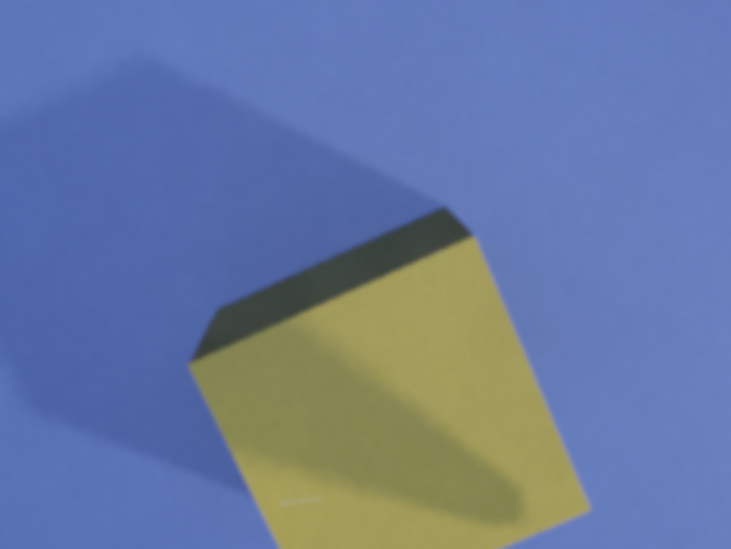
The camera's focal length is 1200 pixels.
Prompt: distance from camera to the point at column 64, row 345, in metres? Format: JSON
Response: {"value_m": 0.20}

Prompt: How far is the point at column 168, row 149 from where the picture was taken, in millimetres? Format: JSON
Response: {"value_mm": 197}

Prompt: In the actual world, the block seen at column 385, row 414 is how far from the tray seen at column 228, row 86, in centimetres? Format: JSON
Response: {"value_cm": 6}

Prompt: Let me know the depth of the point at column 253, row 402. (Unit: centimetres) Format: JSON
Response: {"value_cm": 16}

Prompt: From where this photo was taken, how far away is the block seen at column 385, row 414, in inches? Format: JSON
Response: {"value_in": 6}

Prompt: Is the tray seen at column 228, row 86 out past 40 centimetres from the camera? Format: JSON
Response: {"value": false}

